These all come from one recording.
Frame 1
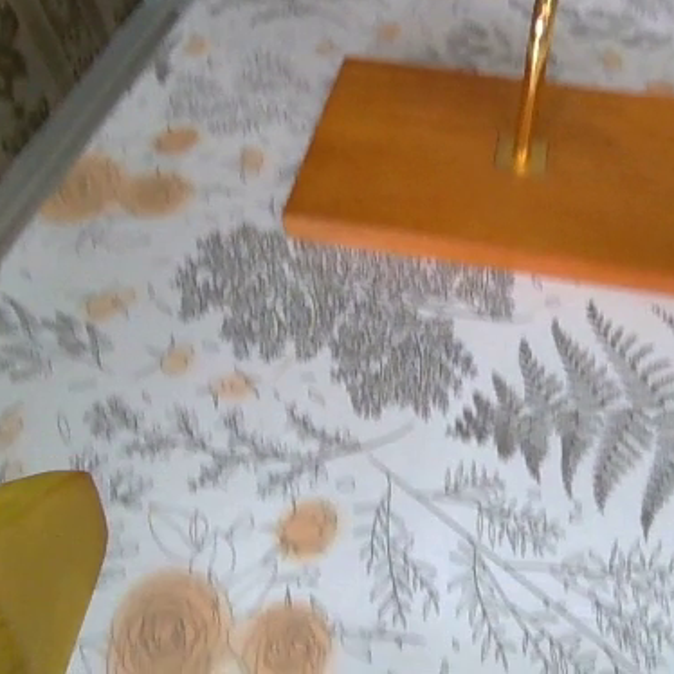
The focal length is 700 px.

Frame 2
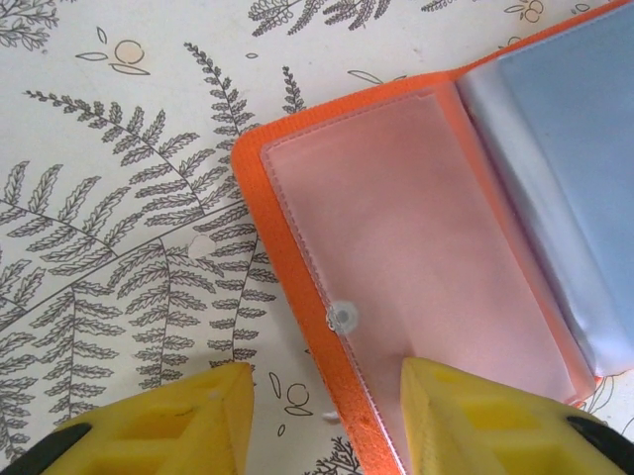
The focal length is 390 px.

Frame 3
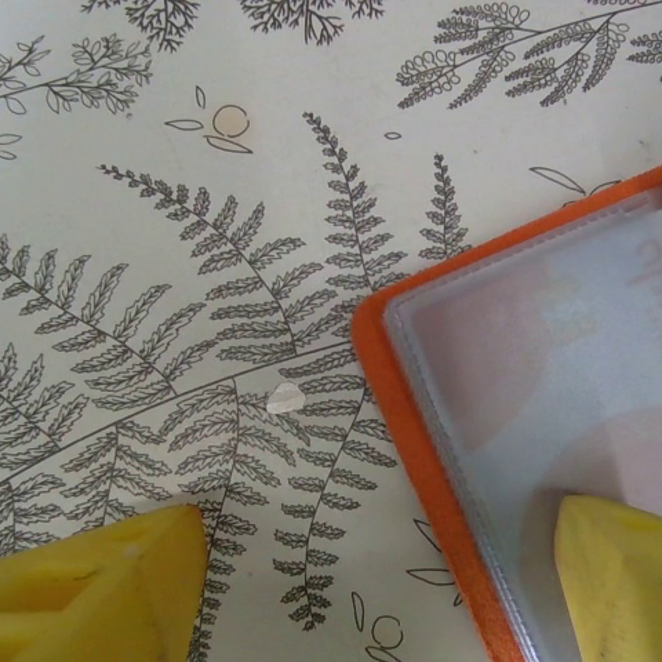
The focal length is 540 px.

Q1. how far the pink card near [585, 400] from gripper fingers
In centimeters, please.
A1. 4 cm

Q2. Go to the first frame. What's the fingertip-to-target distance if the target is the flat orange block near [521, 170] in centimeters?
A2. 27 cm

